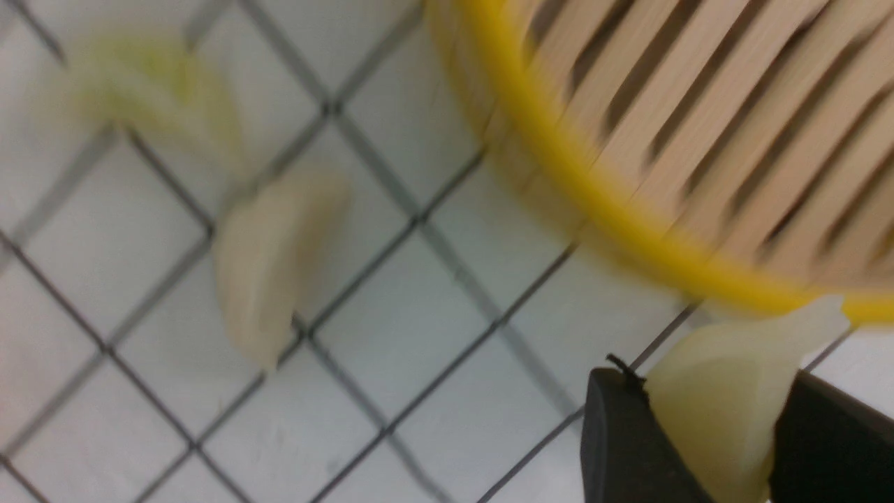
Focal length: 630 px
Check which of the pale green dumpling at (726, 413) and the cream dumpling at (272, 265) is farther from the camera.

the cream dumpling

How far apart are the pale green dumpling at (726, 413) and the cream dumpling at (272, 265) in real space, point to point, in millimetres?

roughly 122 mm

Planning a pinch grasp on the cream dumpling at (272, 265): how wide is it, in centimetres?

roughly 3.0 cm

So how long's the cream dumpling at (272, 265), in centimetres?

roughly 5.9 cm

